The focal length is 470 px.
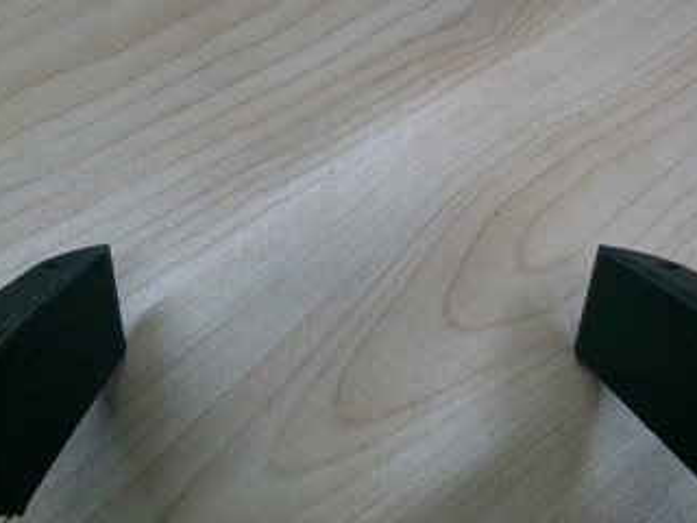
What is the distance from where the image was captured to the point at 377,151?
3.56 inches

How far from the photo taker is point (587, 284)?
8.3cm

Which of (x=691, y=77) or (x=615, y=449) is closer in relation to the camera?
(x=615, y=449)

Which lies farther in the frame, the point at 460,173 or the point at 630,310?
the point at 460,173

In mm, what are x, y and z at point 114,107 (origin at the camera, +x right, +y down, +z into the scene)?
(-47, -31, 90)

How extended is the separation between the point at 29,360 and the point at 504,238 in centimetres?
7.3

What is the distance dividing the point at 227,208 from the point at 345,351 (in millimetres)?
33

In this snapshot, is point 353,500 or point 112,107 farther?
point 112,107

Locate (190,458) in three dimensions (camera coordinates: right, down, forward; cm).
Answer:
(-2.3, 2.8, 6.6)

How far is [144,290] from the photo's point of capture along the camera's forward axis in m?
0.075

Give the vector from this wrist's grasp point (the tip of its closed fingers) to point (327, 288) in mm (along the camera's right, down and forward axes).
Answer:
(-5, -2, -35)

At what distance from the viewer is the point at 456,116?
9.6 cm

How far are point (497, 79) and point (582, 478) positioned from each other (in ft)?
0.247

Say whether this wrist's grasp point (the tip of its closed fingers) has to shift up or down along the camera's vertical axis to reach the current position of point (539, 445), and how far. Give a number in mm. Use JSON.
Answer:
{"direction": "down", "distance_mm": 20}

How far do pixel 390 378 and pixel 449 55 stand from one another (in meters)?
0.070

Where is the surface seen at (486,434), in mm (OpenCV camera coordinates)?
(20, 26, 71)

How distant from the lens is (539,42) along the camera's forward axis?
0.106m

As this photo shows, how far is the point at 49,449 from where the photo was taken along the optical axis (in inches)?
2.02

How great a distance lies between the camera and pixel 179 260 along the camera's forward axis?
0.256ft

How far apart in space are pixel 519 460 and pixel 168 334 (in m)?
0.056

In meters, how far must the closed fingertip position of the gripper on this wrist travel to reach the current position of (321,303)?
0.036

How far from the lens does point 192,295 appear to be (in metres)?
0.076

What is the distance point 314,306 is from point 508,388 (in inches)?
1.28

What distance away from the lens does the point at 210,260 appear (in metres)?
0.079

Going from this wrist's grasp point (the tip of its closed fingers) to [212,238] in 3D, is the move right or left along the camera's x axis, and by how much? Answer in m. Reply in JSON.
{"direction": "left", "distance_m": 0.025}
